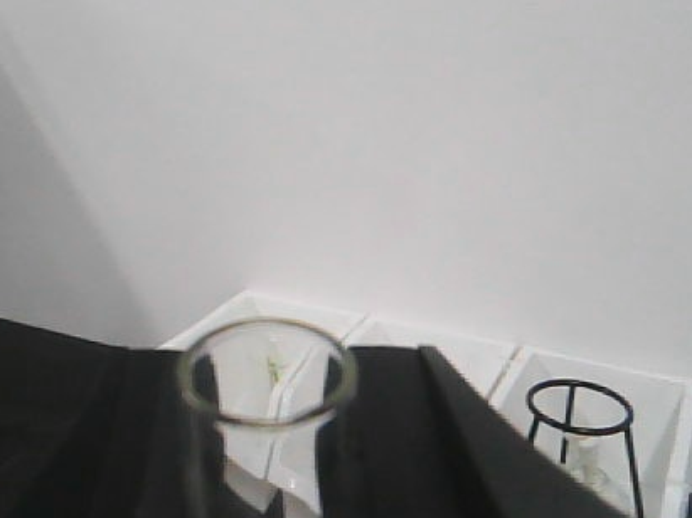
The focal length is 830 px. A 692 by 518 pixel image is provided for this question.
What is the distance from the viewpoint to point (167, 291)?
3.346ft

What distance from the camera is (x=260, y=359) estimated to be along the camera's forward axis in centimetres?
11.9

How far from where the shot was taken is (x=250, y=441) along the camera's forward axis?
0.097 m

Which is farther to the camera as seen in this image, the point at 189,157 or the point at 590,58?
the point at 189,157

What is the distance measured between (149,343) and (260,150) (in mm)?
317

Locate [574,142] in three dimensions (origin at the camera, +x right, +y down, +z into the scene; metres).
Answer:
(0.205, -0.106, 0.764)

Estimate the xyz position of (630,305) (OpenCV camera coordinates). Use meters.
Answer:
(0.256, 0.040, 0.791)

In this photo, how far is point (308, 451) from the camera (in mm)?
96

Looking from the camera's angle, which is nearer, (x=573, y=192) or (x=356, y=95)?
(x=573, y=192)

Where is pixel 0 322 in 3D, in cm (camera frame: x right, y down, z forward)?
(-48.8, 9.1, 115.3)

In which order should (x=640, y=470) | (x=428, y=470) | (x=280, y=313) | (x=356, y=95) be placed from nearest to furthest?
(x=428, y=470) → (x=640, y=470) → (x=356, y=95) → (x=280, y=313)

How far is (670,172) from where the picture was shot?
2.427 ft

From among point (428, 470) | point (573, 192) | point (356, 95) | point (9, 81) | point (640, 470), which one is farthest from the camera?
point (9, 81)

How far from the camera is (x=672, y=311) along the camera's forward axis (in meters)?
0.778

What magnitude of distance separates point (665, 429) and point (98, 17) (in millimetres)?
724

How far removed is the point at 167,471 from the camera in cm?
9.3

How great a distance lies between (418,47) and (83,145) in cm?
45.4

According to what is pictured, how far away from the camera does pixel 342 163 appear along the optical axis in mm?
866

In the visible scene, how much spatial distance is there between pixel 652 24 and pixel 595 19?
4.5 centimetres

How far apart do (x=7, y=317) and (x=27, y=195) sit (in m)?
0.198

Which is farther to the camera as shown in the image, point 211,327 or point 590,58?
point 211,327

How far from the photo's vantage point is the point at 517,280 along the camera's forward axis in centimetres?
82.8

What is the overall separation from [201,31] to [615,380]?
1.794 ft
